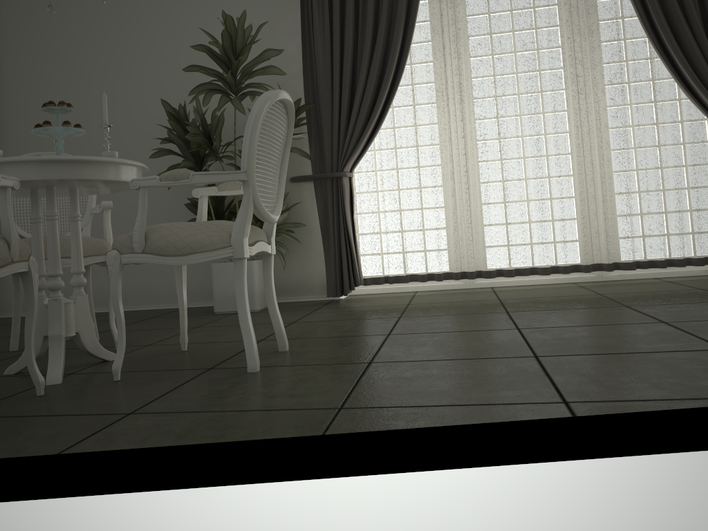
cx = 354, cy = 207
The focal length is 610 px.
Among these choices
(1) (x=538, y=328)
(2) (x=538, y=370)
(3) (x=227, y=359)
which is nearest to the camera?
(2) (x=538, y=370)

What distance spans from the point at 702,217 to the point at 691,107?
77 centimetres

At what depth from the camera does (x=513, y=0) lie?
458 centimetres

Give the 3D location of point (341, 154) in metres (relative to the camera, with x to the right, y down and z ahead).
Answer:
(-0.09, -0.39, 4.49)

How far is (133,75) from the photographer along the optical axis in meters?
5.09

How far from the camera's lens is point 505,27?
4.57 m

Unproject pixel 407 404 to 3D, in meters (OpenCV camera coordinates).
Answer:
(0.14, 0.53, 1.64)

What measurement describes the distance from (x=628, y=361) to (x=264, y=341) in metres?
1.62

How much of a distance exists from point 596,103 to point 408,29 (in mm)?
1459

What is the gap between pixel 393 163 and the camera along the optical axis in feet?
15.3

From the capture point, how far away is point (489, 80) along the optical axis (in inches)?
181

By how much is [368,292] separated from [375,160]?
1.07 meters

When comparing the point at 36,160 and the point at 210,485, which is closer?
the point at 210,485

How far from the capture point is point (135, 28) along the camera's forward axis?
5.11 m

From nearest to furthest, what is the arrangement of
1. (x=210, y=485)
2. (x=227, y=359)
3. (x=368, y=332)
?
(x=210, y=485) < (x=227, y=359) < (x=368, y=332)

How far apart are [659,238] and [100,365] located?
12.0 feet

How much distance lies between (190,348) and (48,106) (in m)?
1.22

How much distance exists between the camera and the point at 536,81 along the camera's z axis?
14.6ft

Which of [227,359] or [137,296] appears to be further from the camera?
[137,296]

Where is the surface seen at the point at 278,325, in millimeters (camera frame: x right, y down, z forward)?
(-317, 500, 2581)

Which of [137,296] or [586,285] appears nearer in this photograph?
[586,285]

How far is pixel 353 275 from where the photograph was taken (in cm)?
452

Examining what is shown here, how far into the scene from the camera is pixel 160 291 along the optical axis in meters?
4.98
